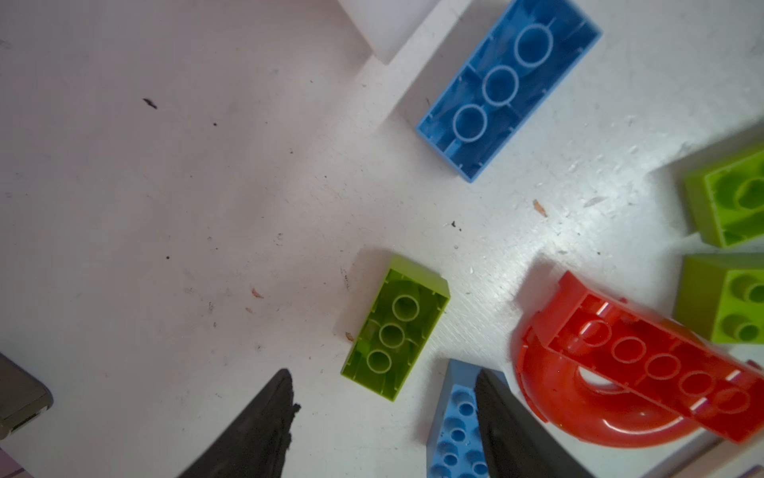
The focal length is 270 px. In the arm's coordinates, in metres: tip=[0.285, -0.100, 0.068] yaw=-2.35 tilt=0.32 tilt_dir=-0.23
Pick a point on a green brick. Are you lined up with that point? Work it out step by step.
Green brick: at (412, 296)
Where the gripper would land: (395, 327)
Gap right in the picture ≈ 0.008 m
Gap up in the picture ≈ 0.015 m
Picture right, in the arm's axes = (cos(yaw), sin(yaw)) = (cos(-2.35), sin(-2.35)) = (-0.703, -0.711)
Picture up, in the arm's axes = (-sin(yaw), cos(yaw)) = (0.711, -0.703)
Move = gap right * picture right + gap up * picture up = 0.008 * (-0.703, -0.711) + 0.015 * (0.711, -0.703) = (0.005, -0.016) m
New position = tip + move = (0.285, -0.100) + (0.005, -0.016) = (0.290, -0.116) m
Length of the move = sqrt(0.005^2 + (-0.016)^2) = 0.017 m
Lined up (within 0.02 m)? 0.017 < 0.02, so yes
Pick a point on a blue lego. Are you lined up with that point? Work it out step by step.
Blue lego: at (542, 35)
Where the gripper would land: (395, 327)
Gap right in the picture ≈ 0.054 m
Gap up in the picture ≈ 0.115 m
Picture right, in the arm's axes = (cos(yaw), sin(yaw)) = (cos(-2.35), sin(-2.35)) = (-0.703, -0.711)
Picture up, in the arm's axes = (-sin(yaw), cos(yaw)) = (0.711, -0.703)
Move = gap right * picture right + gap up * picture up = 0.054 * (-0.703, -0.711) + 0.115 * (0.711, -0.703) = (0.044, -0.119) m
New position = tip + move = (0.285, -0.100) + (0.044, -0.119) = (0.329, -0.219) m
Length of the move = sqrt(0.044^2 + (-0.119)^2) = 0.127 m
Lined up (within 0.02 m)? 0.127 >= 0.02, so no
